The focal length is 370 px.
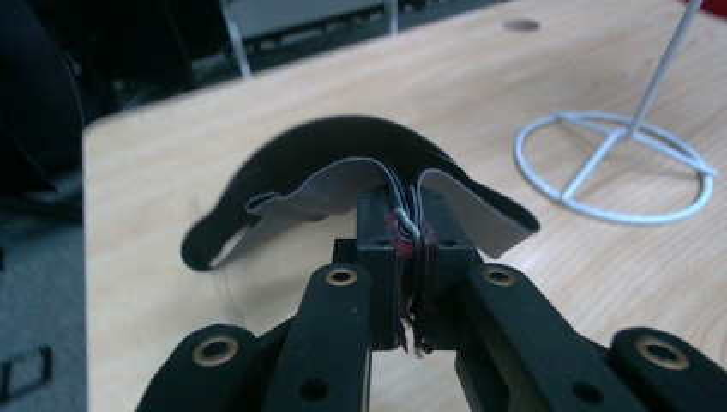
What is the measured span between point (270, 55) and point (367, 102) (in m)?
1.843

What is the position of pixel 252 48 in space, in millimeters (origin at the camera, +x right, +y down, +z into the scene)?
(-616, -876, 2062)

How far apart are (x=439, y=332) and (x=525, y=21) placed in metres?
0.564

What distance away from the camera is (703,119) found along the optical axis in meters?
0.328

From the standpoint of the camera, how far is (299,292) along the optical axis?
0.763ft

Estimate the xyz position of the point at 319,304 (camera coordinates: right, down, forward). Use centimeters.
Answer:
(-0.8, 1.7, 6.5)

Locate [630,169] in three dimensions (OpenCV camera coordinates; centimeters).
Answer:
(20.8, -2.9, 28.9)

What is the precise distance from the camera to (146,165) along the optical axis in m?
0.342

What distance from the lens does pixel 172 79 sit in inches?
60.55

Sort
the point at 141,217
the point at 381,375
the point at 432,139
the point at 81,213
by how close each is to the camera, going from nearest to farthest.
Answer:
the point at 381,375 → the point at 141,217 → the point at 432,139 → the point at 81,213

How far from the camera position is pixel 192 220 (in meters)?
0.285

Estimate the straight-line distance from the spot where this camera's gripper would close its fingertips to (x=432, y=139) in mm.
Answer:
238

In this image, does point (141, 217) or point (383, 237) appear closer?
point (383, 237)

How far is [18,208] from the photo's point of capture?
1058 millimetres

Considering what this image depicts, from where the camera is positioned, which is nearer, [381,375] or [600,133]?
[381,375]

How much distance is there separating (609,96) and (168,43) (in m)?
1.513

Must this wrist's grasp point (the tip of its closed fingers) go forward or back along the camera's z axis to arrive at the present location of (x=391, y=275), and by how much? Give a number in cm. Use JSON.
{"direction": "back", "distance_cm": 3.4}

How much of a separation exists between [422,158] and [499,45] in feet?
1.321

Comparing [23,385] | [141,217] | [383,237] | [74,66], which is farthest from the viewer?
[74,66]

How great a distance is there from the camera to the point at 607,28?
48.3 centimetres

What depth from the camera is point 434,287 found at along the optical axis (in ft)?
0.261

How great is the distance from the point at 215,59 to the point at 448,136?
201.6 centimetres

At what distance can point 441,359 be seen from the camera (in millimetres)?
196

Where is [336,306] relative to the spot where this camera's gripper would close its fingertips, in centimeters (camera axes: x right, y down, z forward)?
(-1.4, 1.0, -4.9)

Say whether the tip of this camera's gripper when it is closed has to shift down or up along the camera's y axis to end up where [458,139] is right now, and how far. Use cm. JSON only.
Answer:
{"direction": "up", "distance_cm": 6.7}

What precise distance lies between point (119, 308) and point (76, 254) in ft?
3.758

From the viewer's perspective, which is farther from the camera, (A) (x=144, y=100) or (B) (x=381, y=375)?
(A) (x=144, y=100)
